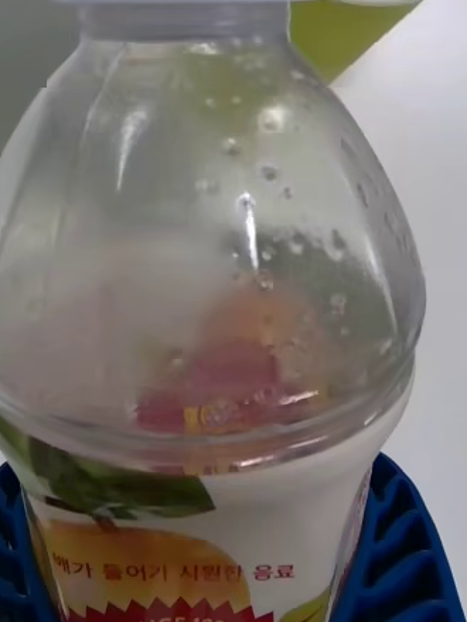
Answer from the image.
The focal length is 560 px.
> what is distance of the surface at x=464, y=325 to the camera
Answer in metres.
0.558 metres.
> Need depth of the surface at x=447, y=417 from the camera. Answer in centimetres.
54.0 centimetres.
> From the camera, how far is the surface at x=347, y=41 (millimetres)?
337 millimetres.
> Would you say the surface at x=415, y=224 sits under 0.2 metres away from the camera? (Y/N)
N.
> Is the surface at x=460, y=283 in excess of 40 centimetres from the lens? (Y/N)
Y.
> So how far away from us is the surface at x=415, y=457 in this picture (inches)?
20.7 inches.
